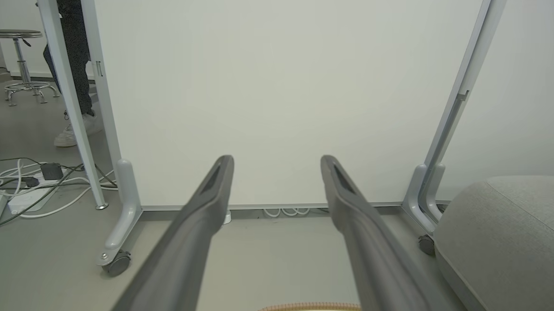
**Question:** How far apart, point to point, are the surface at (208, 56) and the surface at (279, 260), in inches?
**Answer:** The distance is about 23.3 in.

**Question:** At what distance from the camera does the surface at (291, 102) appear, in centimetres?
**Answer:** Around 63.6 cm.

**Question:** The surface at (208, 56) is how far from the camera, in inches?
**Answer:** Around 22.1 in.

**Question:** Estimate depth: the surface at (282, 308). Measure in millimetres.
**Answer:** Maybe 424 mm.

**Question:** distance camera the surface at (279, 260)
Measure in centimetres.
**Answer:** The surface at (279, 260) sits about 69.4 cm away.

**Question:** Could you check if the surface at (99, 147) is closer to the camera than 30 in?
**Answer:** no

